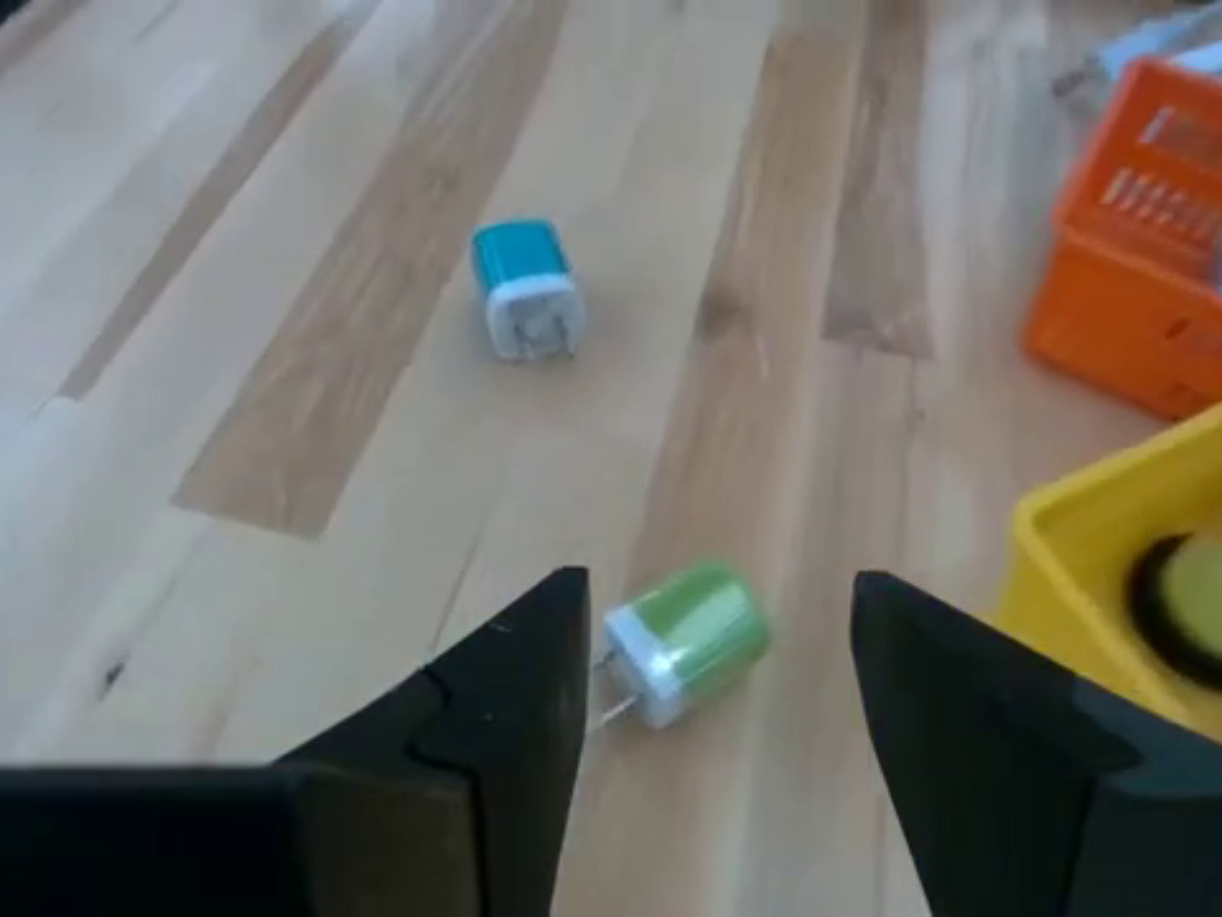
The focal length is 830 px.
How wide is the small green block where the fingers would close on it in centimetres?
Best guess: 3.9cm.

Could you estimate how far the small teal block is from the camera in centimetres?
I'd estimate 25.1cm.

